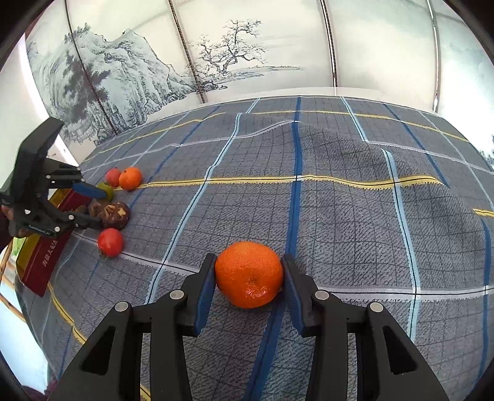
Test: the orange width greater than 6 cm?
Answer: No.
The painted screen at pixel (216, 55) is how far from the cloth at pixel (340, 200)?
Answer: About 66.0 cm.
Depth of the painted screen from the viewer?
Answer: About 49.8 cm.
